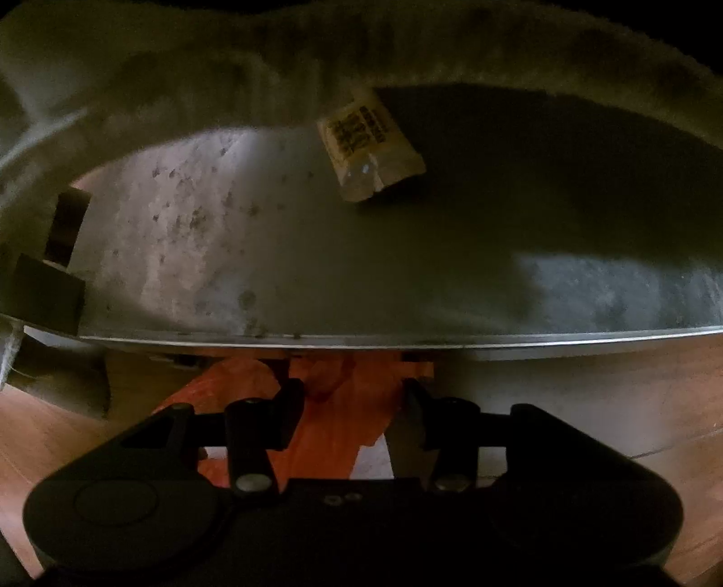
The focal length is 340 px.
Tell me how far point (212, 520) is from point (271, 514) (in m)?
0.010

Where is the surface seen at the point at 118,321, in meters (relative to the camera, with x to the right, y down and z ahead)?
(-0.127, 0.009, 0.144)

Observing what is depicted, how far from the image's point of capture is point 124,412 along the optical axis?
0.252 m

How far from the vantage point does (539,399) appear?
192 mm

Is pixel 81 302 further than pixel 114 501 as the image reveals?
Yes

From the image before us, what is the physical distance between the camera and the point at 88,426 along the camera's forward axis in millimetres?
253

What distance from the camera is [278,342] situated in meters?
0.120

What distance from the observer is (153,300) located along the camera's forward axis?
14.1 cm

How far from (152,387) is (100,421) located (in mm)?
86

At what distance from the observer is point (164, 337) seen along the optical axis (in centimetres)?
13.3

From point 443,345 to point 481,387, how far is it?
0.115 m

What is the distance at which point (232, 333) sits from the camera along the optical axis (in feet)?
0.414

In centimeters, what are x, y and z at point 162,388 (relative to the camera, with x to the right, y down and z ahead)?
(-17.5, 7.4, 25.6)

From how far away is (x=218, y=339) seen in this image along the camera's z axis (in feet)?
0.416

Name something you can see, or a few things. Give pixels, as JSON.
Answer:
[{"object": "printed label", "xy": [371, 145]}, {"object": "pale fuzzy cloth", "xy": [226, 59]}, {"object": "grey tabletop", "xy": [316, 253]}]

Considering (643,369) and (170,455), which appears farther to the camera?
(643,369)

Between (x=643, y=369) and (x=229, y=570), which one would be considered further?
(x=643, y=369)

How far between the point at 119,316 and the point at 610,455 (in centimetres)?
20.8
